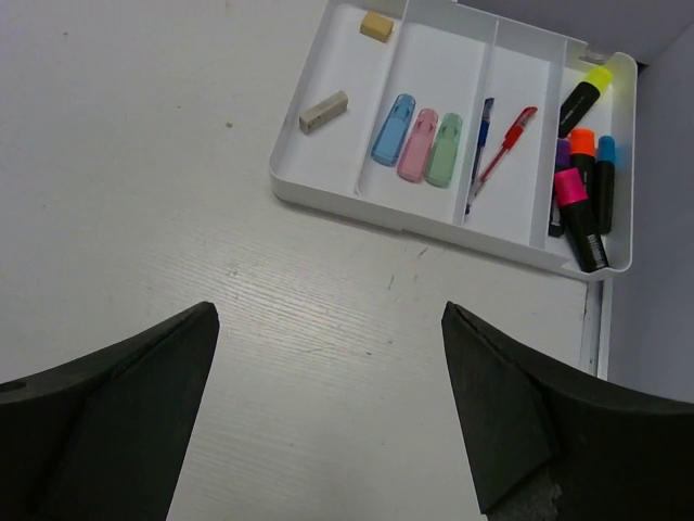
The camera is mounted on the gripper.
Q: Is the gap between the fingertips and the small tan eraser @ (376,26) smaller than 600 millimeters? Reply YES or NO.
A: YES
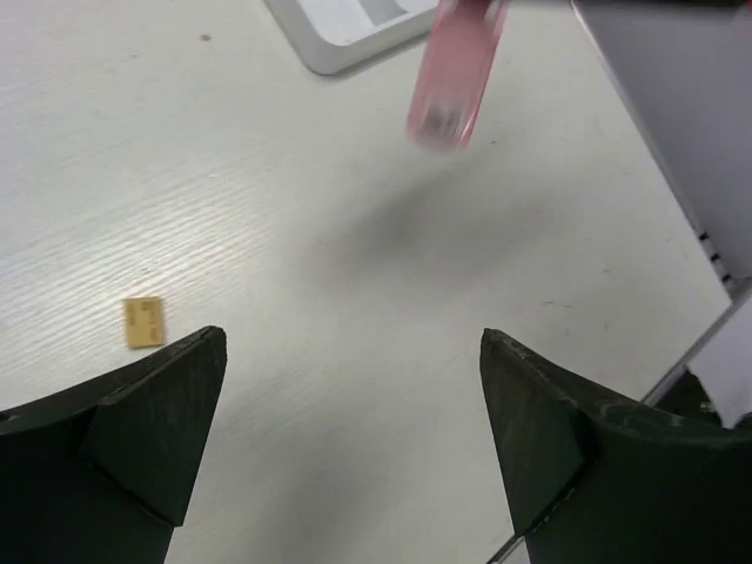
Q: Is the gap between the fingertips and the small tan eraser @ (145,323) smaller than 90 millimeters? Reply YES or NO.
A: NO
